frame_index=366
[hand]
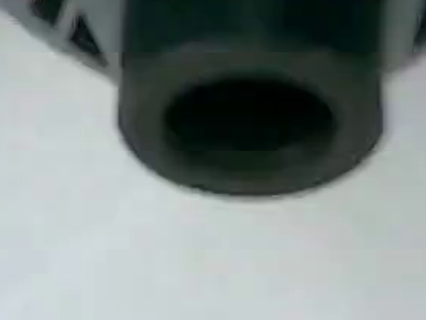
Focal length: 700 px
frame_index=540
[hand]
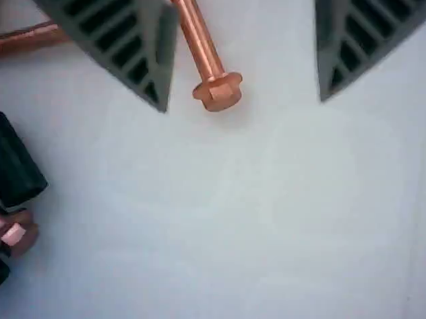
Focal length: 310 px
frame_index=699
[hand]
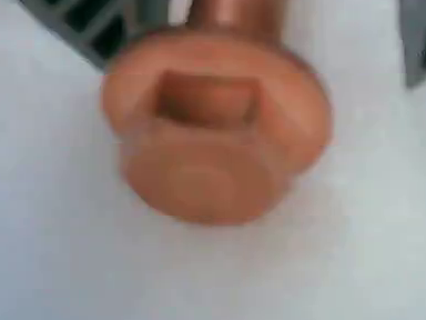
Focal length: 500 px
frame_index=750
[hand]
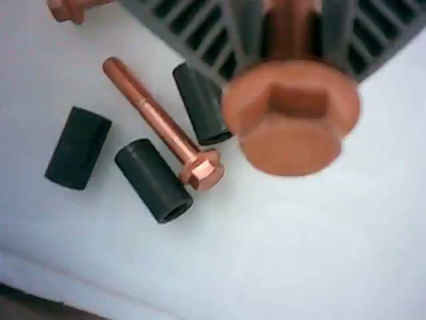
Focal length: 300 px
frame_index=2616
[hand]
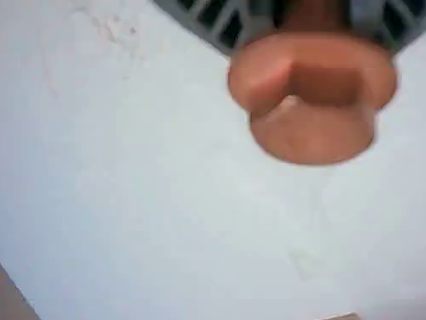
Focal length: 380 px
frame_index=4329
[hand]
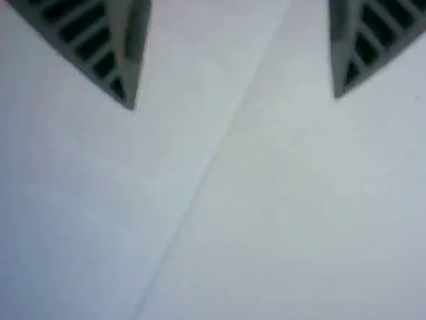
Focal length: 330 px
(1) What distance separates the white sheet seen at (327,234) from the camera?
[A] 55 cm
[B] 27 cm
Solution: B
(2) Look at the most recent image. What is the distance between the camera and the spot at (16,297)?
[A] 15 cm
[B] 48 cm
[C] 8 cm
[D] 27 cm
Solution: D
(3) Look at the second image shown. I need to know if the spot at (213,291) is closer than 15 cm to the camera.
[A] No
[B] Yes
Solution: A
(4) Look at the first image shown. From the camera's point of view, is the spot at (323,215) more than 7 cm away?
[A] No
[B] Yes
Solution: B
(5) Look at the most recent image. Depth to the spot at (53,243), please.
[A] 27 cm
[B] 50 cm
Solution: A
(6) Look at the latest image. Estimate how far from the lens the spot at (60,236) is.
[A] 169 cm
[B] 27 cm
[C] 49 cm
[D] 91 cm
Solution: B
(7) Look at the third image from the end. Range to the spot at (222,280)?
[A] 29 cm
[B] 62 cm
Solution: A
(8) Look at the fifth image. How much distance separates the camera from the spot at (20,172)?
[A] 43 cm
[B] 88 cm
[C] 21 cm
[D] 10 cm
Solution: C
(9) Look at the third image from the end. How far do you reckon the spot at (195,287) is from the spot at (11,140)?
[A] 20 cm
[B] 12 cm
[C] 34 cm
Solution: A
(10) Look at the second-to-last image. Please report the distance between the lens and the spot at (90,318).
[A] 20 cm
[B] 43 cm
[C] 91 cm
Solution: A
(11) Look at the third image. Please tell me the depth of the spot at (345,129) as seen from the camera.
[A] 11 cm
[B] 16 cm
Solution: A
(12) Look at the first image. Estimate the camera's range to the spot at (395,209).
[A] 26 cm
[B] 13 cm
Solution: B
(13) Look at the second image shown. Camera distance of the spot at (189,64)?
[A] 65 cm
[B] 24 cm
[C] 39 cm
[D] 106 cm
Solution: B
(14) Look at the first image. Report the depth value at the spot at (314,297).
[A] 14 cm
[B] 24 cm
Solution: A
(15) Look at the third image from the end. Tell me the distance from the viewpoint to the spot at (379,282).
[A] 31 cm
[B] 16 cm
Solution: A
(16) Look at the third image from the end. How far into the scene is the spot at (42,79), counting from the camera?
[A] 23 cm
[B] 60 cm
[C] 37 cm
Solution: A
